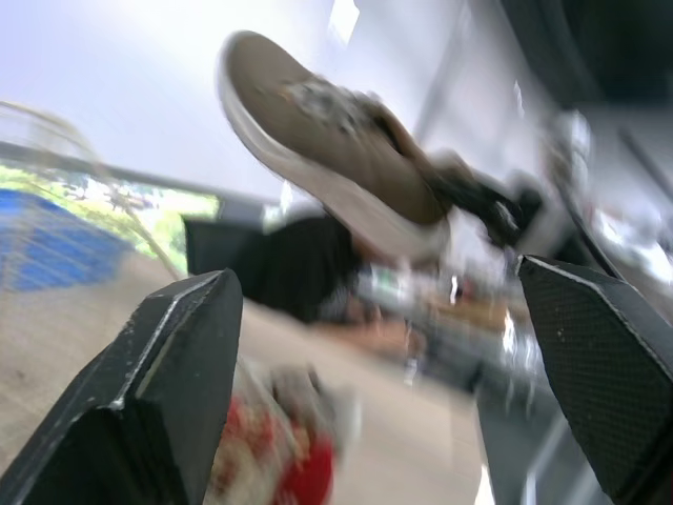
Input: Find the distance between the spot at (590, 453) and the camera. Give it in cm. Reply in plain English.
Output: It's roughly 7.4 centimeters from the lens.
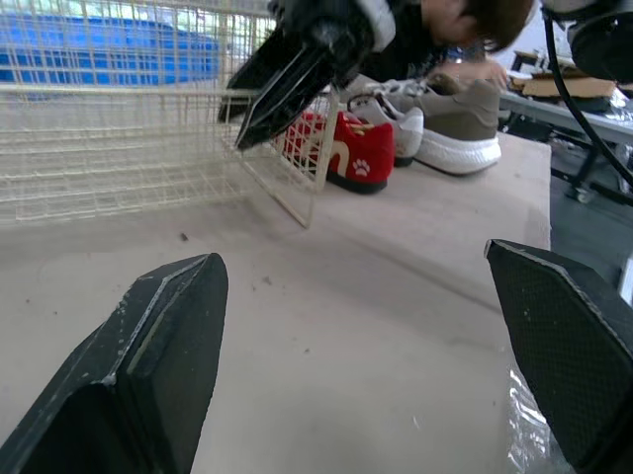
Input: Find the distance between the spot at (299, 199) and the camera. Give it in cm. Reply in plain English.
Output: It's roughly 33.3 centimeters from the lens.
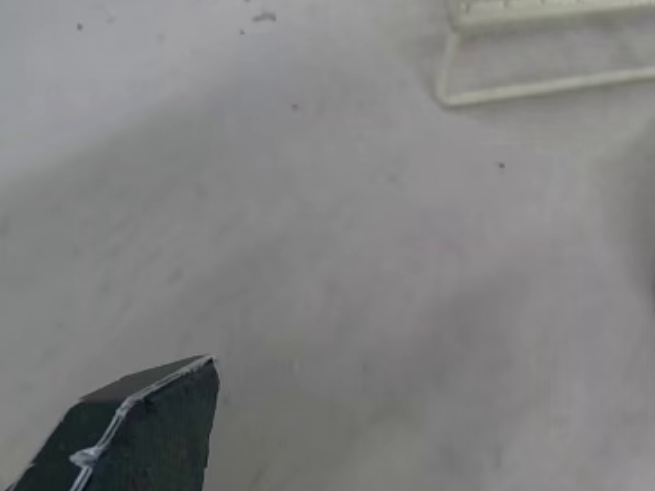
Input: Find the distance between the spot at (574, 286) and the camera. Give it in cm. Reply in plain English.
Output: It's roughly 18.7 centimeters from the lens.
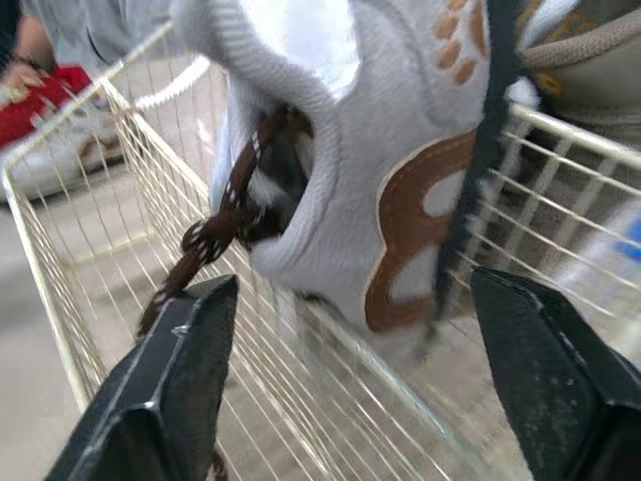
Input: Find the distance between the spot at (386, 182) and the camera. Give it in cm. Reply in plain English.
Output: It's roughly 8.9 centimeters from the lens.
